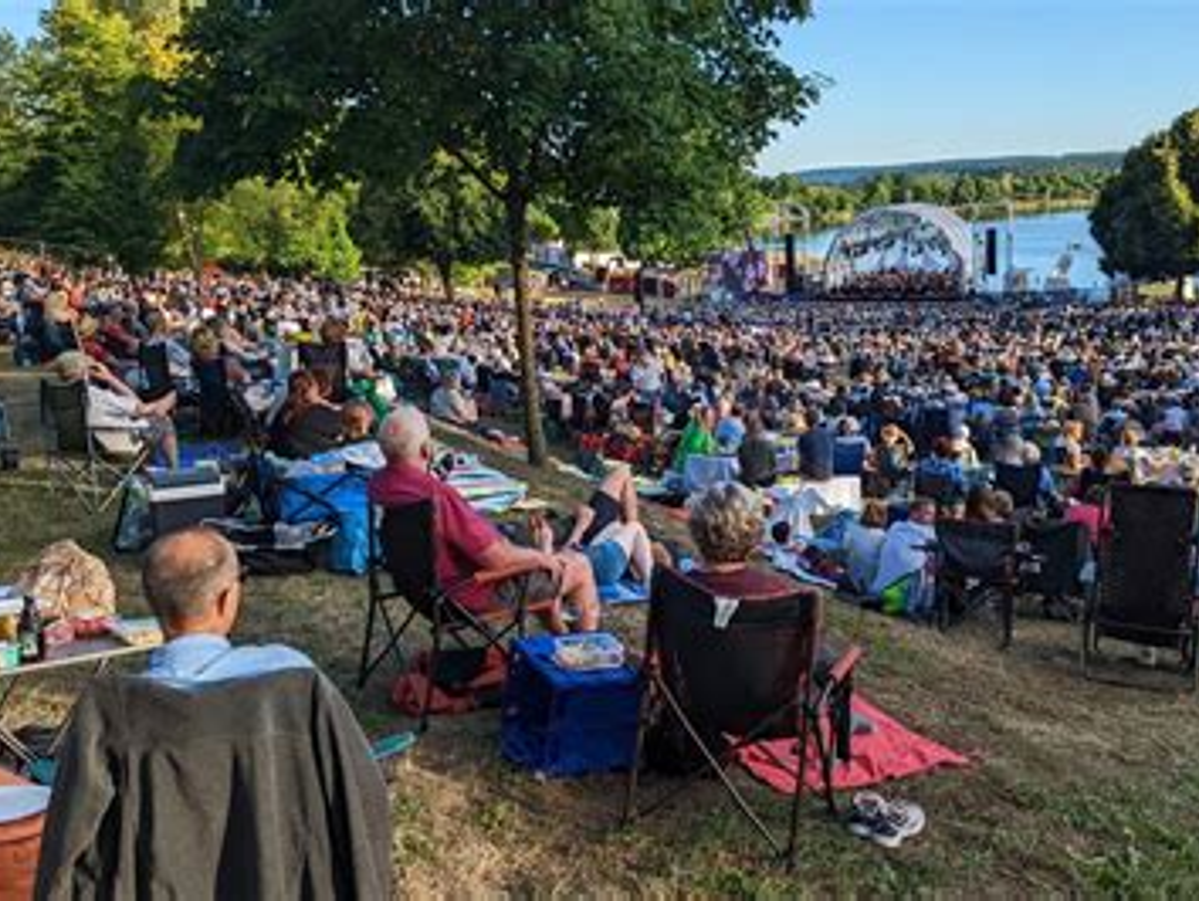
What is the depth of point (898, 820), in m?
4.77
